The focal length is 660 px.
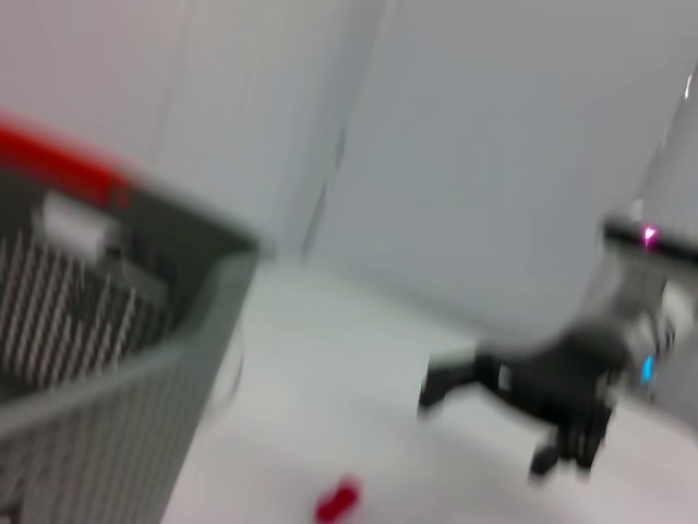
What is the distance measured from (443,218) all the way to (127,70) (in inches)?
20.17

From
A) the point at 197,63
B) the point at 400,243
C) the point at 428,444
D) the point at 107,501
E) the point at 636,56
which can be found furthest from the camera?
the point at 400,243

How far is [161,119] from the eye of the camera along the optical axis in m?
0.613

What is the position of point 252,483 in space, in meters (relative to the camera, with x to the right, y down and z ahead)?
(-0.059, 0.143, 0.441)

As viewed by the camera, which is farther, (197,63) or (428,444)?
(197,63)

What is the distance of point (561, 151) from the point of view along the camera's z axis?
0.867m

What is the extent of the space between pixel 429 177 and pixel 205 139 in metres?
0.360

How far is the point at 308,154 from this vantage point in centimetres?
90.5

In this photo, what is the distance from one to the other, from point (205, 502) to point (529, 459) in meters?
0.301

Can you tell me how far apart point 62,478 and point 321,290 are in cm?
52.5

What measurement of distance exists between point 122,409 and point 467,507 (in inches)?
12.03

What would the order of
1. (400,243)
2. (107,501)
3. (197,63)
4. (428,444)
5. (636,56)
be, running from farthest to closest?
(400,243) → (636,56) → (197,63) → (428,444) → (107,501)

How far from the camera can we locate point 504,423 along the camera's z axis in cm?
62.7

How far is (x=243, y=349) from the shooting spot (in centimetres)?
59.4

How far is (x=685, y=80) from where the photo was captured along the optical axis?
804 mm

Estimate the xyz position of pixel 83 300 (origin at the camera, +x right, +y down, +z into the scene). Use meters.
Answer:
(-0.164, 0.022, 0.425)

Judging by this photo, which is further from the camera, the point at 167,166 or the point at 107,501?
the point at 167,166

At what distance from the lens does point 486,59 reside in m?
0.874

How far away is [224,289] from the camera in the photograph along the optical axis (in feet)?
1.023

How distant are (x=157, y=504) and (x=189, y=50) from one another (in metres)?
0.407

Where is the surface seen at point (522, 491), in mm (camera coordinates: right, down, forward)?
(144, 180, 534)

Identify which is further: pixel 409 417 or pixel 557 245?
pixel 557 245

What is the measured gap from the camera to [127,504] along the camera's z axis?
32.9cm
